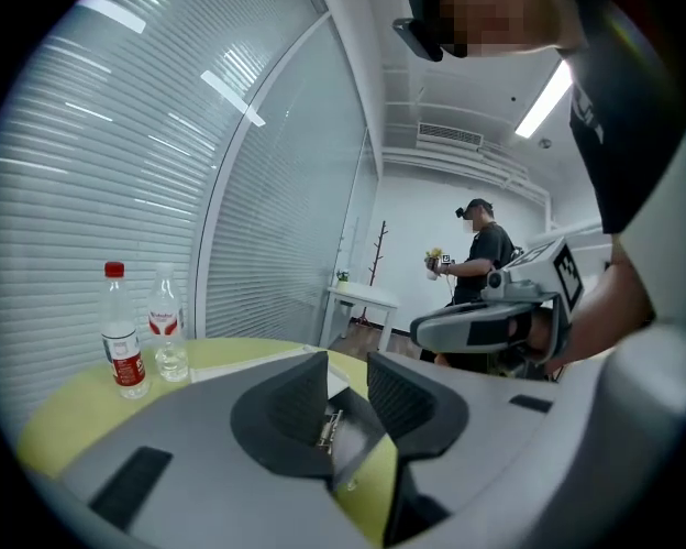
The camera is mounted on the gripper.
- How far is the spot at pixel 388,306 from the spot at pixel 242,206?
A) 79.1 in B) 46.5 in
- B) 46.5 in
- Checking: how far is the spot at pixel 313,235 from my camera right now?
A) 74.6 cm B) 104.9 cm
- B) 104.9 cm
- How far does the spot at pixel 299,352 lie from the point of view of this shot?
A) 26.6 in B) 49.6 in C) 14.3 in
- C) 14.3 in
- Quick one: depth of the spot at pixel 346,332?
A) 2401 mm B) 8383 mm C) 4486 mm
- A) 2401 mm
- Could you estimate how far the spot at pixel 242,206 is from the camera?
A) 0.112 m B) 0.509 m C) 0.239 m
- B) 0.509 m
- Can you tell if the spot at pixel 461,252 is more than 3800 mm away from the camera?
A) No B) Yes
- A) No
